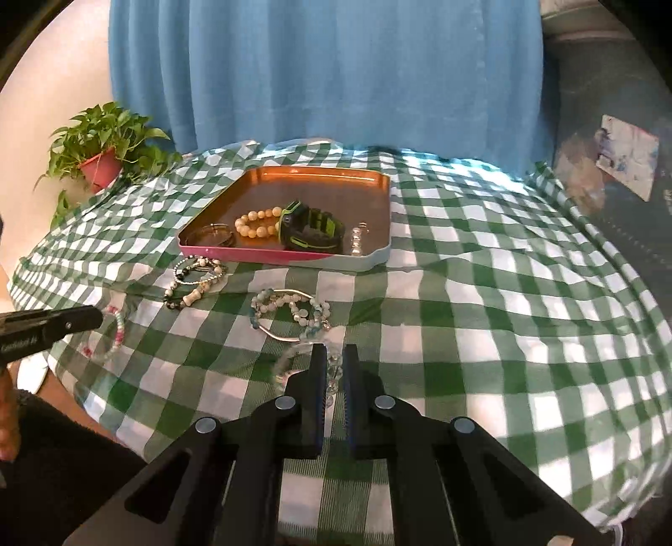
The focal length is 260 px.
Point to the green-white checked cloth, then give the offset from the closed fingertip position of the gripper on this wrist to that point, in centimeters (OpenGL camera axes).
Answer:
(504,315), offset (14.8, 1.0, -6.1)

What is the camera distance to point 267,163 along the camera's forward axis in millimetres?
477

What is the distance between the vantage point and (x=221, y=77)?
46.1 cm

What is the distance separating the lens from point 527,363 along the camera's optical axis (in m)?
0.155

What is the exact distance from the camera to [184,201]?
375mm

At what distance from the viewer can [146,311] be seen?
0.669 ft

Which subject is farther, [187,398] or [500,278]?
[500,278]

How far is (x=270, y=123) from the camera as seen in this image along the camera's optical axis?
0.524 metres

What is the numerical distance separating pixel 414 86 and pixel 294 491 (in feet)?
2.021

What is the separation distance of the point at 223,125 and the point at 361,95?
1.263ft

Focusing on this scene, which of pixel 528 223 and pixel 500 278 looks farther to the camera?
pixel 528 223

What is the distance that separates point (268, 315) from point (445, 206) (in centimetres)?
29.0

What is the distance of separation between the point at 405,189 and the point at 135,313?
40.5 centimetres

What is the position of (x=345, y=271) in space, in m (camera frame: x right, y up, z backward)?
(0.010, 0.013, -0.234)

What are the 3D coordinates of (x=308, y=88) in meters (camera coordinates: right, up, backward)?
(-0.064, 0.476, -0.490)

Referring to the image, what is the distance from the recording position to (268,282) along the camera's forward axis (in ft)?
0.732

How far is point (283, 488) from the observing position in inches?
4.24

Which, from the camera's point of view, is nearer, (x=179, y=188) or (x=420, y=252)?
(x=420, y=252)

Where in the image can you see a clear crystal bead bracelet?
[286,361]
